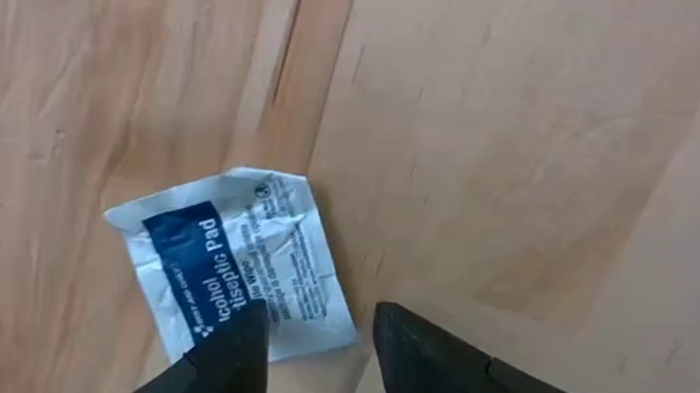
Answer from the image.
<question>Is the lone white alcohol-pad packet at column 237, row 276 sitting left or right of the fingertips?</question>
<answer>left</answer>
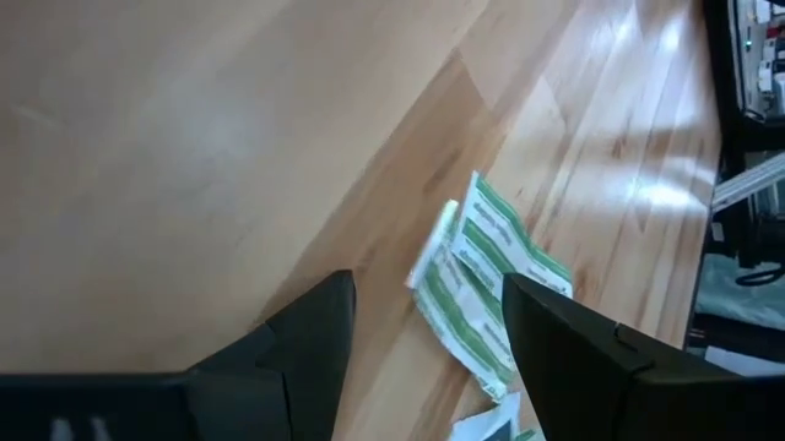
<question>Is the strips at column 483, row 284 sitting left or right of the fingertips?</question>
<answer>right</answer>
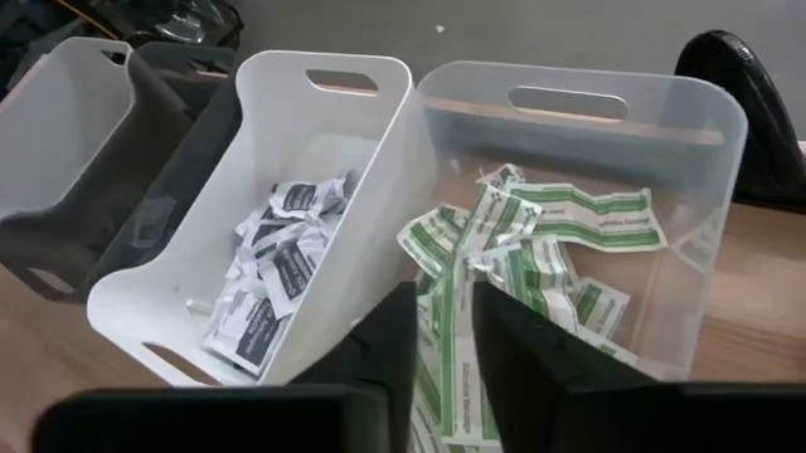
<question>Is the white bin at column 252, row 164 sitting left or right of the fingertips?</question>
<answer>left</answer>
